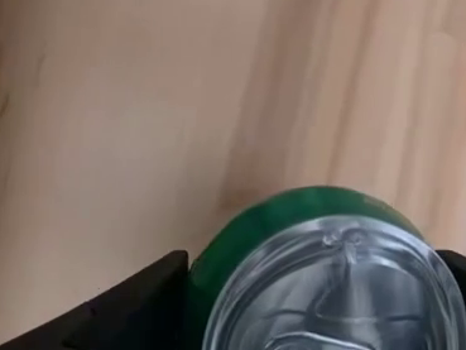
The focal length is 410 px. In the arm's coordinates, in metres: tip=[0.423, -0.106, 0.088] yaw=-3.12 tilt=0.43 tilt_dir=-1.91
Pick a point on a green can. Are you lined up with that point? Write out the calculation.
Green can: pixel (325, 337)
Spot straight below the gripper: (318, 265)
Error right in the image ~ -0.007 m
Error up in the image ~ -0.010 m
Image right, in the arm's axes = (cos(yaw), sin(yaw)) = (cos(-3.12), sin(-3.12)) = (-1.000, -0.022)
Image up, in the arm's axes = (-sin(yaw), cos(yaw)) = (0.022, -1.000)
Move = error right * image right + error up * image up = -0.007 * (-1.000, -0.022) + (-0.010) * (0.022, -1.000) = (0.007, 0.010) m
Goal = tip + move = (0.423, -0.106) + (0.007, 0.010) = (0.430, -0.096) m
Distance to move = sqrt(0.007**2 + 0.010**2) = 0.012 m
Lined up (within 0.02 m)? 0.012 < 0.02, so yes
